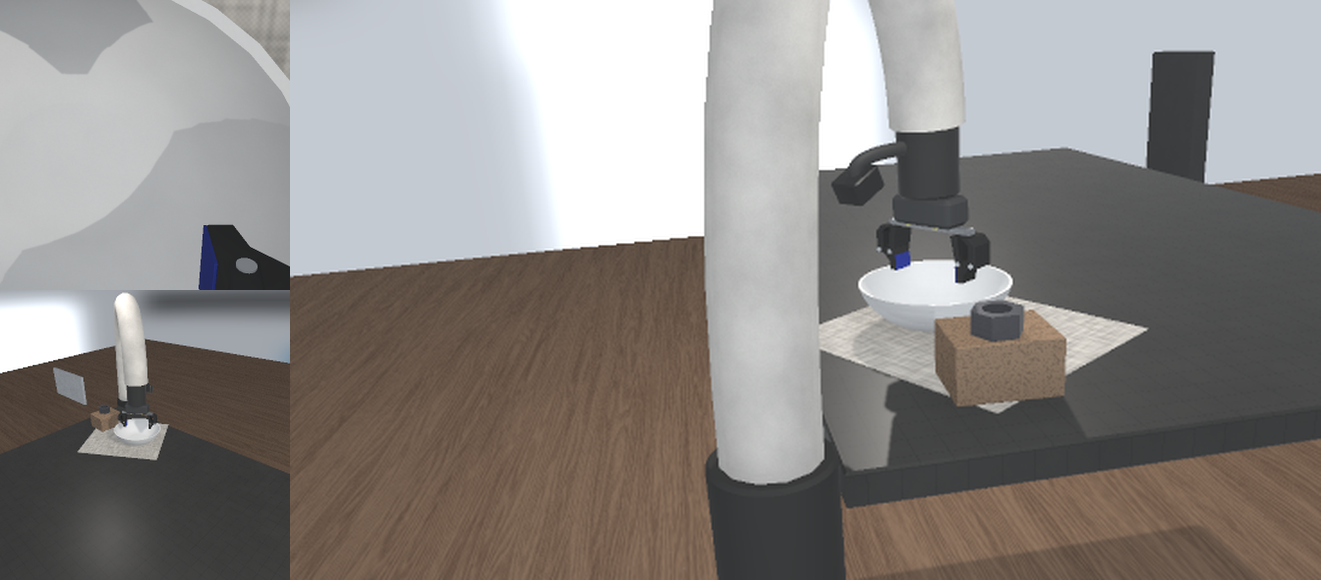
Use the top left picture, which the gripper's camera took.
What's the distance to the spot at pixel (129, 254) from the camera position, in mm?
168 millimeters

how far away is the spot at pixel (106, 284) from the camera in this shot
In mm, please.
168 millimeters

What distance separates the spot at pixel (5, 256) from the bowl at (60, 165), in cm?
4.8 centimeters

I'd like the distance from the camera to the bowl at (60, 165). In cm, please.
15.1 centimeters

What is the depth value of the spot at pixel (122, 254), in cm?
16.8 centimeters

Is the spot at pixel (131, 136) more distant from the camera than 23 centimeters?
No

